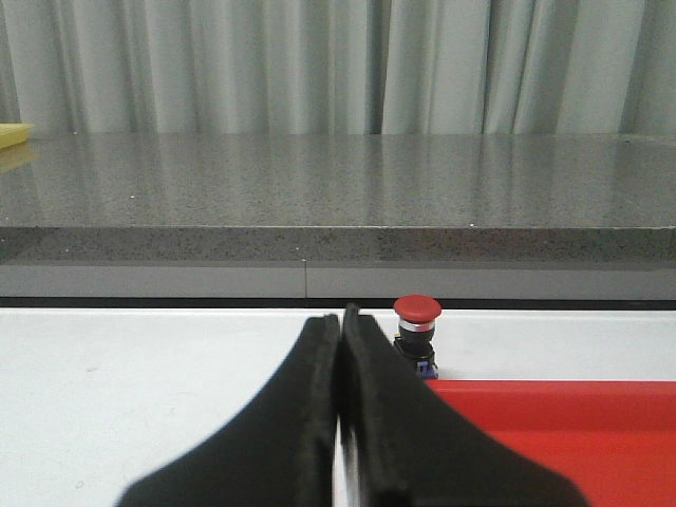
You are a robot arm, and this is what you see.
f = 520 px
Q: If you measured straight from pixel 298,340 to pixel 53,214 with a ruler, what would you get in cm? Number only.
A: 57.8
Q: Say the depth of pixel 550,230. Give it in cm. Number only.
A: 53.3
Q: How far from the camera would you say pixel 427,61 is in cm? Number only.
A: 110.7
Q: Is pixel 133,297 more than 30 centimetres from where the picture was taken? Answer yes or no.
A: yes
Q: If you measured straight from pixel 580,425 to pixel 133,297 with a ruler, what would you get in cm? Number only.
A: 46.2
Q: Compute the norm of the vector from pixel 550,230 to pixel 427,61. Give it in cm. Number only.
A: 67.8
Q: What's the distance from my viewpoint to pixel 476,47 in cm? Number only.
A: 106.2
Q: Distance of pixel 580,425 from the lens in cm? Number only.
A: 38.4
